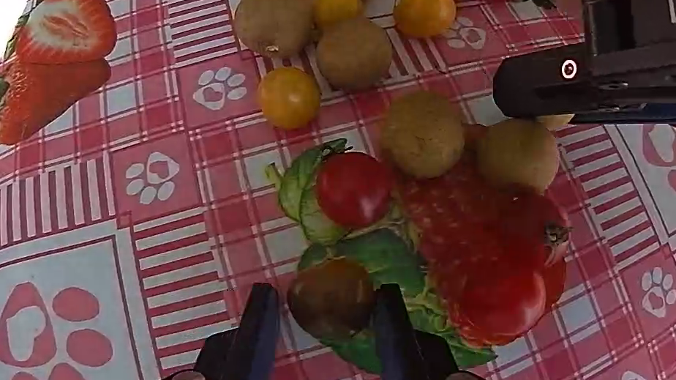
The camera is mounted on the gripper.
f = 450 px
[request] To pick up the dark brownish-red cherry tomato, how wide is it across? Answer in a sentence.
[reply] My estimate is 2.4cm.
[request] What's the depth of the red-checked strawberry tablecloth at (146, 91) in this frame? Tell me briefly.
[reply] Roughly 15.5cm from the viewpoint.
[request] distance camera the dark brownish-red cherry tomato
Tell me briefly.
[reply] 11.8cm.
